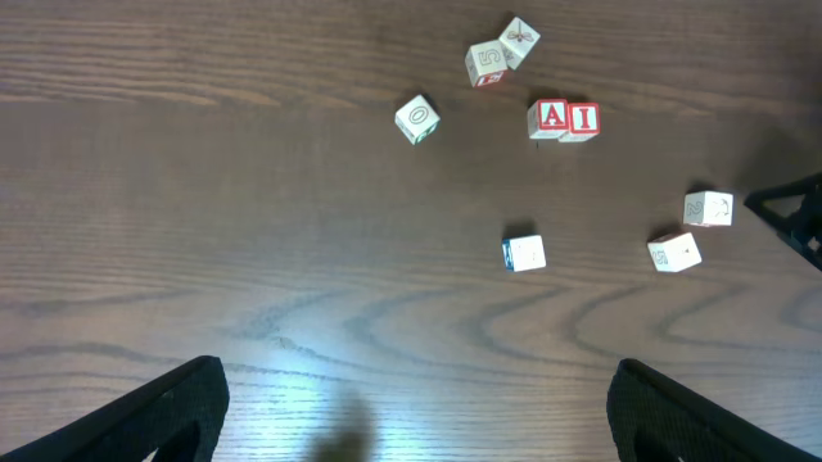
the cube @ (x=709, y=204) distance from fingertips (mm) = 427
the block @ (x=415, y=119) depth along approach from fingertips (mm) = 321
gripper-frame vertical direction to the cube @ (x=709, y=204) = down
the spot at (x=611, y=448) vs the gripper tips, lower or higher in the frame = lower
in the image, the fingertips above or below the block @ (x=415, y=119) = below
